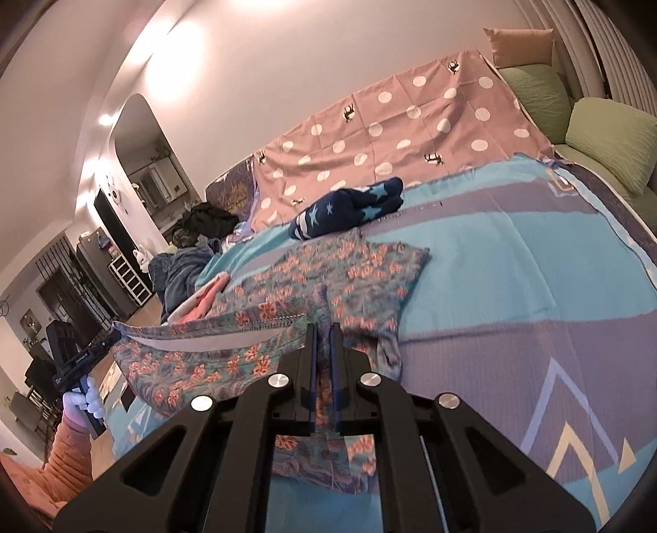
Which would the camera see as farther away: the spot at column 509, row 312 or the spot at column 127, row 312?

The spot at column 127, row 312.

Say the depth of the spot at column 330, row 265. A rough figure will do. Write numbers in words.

Four hundred forty-three millimetres.

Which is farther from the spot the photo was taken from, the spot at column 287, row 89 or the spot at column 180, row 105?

The spot at column 180, row 105.

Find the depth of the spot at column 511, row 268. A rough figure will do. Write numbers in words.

Two hundred fifty-six millimetres.

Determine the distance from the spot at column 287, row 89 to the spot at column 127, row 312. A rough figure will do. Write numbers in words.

Four thousand four hundred three millimetres.

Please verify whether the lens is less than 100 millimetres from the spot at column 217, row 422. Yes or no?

Yes.

